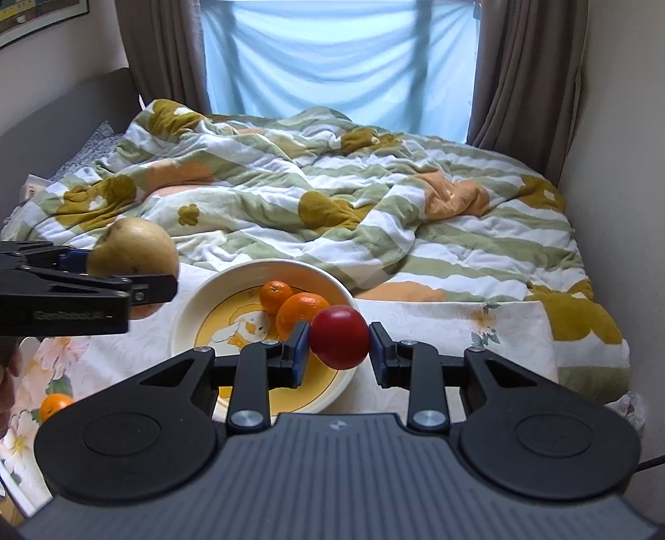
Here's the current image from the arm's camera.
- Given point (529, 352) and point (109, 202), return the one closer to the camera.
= point (529, 352)
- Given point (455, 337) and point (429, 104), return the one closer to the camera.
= point (455, 337)
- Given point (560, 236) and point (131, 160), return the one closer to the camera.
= point (560, 236)
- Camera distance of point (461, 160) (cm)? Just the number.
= 97.8
